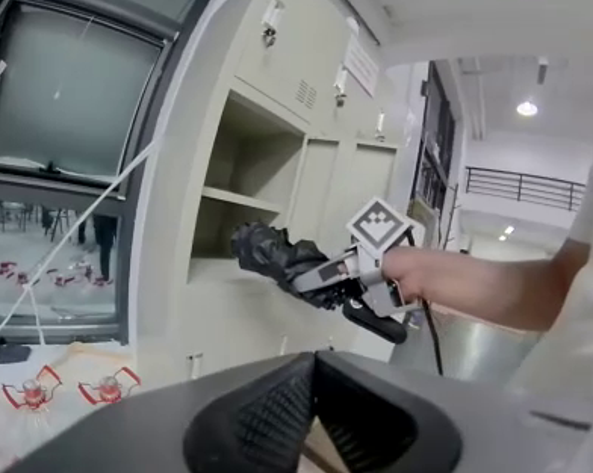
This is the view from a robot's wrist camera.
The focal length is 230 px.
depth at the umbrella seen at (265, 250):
15 inches
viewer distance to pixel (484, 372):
98 inches
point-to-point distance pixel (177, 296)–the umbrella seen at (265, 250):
9 inches
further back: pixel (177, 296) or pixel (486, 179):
pixel (486, 179)
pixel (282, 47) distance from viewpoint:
19 inches
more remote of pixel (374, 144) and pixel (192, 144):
pixel (374, 144)
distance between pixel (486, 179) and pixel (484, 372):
207 inches
